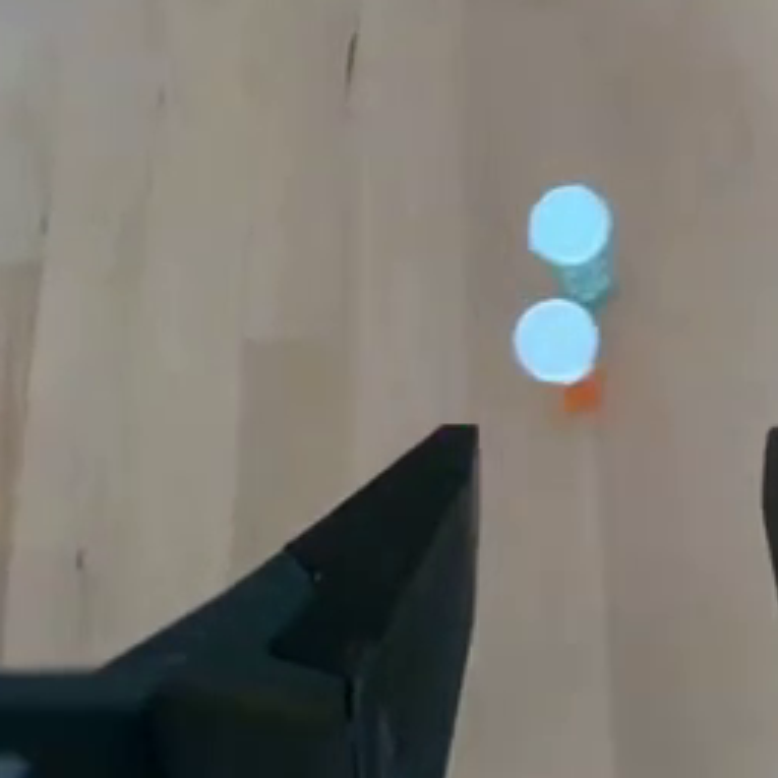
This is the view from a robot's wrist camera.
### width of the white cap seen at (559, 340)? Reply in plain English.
From the image, the width of the white cap seen at (559, 340) is estimated at 1.1 inches.

